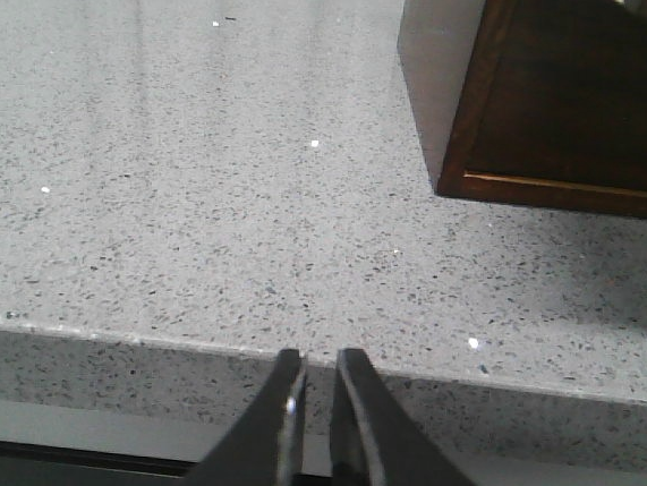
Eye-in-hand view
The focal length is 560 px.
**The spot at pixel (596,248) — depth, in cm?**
25.6

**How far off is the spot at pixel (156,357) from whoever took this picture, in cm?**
18.5

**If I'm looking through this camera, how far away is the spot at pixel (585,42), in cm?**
23.1

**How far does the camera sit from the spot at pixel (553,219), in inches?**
10.7

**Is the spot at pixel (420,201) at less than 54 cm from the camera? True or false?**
true

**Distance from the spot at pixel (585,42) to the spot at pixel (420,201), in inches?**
3.8

